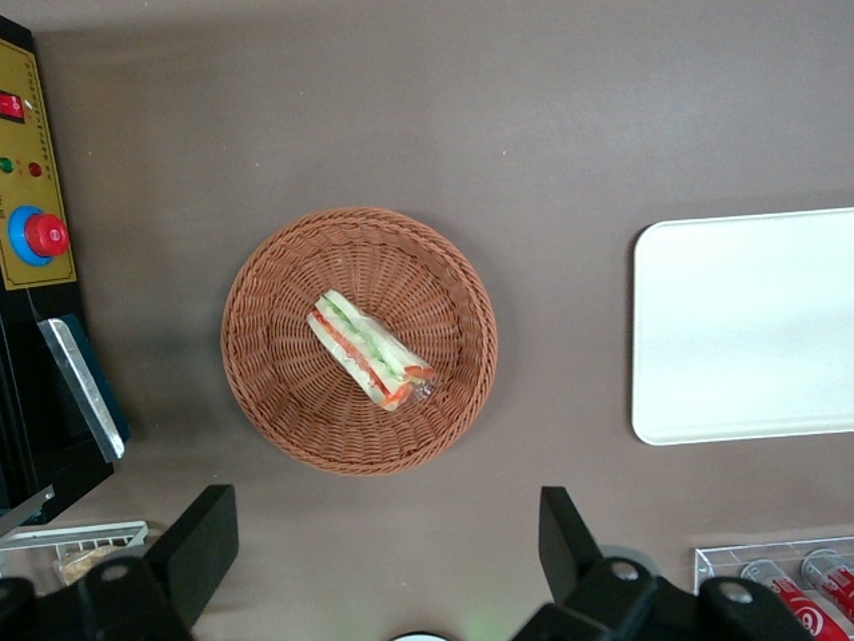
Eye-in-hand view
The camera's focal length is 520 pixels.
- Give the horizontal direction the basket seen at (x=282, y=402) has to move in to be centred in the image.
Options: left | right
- right
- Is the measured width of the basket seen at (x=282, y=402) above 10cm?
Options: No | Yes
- Yes
